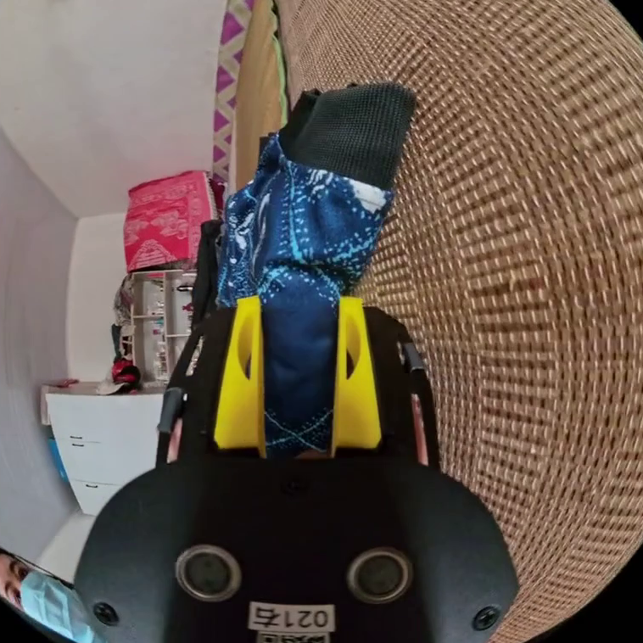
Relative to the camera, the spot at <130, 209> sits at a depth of 225.0 centimetres.
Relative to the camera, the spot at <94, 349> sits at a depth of 239.1 centimetres.
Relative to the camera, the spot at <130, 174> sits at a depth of 196.3 centimetres.
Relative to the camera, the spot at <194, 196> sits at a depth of 236.5 centimetres.
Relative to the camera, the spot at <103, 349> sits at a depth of 244.0 centimetres.
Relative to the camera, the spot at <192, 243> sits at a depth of 242.2 centimetres.
